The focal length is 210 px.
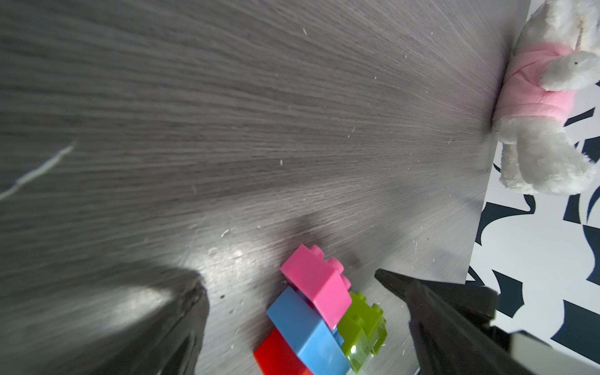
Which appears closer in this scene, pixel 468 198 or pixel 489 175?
pixel 468 198

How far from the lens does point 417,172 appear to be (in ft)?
0.72

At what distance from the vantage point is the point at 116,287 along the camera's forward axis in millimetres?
76

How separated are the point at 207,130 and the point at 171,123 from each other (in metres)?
0.01

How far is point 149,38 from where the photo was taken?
69mm

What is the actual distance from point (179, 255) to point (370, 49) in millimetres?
154

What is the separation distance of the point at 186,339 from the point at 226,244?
1.43 inches

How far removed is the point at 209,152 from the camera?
87 millimetres

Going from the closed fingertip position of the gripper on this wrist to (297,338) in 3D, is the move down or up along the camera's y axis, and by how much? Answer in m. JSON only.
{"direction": "down", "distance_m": 0.023}

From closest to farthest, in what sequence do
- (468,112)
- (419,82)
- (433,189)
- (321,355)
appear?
(321,355), (419,82), (433,189), (468,112)

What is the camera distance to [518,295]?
534 millimetres

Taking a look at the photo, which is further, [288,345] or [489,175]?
[489,175]

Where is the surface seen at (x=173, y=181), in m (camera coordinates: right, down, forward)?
(-0.050, 0.000, 0.081)

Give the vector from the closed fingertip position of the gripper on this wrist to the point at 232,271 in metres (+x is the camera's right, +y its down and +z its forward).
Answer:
(-0.036, -0.008, 0.010)

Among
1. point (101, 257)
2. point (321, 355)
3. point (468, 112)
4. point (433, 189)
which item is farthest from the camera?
point (468, 112)

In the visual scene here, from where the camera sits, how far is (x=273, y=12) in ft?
0.30

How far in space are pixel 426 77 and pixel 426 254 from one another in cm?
22.2

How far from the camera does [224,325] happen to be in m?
0.11

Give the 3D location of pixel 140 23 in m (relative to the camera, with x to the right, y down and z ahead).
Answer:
(-0.052, -0.047, 0.067)

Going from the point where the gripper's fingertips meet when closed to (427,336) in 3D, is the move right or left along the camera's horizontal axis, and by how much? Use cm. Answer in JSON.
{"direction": "right", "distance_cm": 5.0}

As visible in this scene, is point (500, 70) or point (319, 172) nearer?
point (319, 172)

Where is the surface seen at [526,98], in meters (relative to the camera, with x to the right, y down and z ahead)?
(0.360, -0.126, 0.339)

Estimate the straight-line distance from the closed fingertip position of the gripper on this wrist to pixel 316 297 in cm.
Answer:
1.2

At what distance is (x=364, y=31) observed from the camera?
0.429ft

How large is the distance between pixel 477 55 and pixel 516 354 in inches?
12.49

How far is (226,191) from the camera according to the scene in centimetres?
9.5

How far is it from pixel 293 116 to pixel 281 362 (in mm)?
127
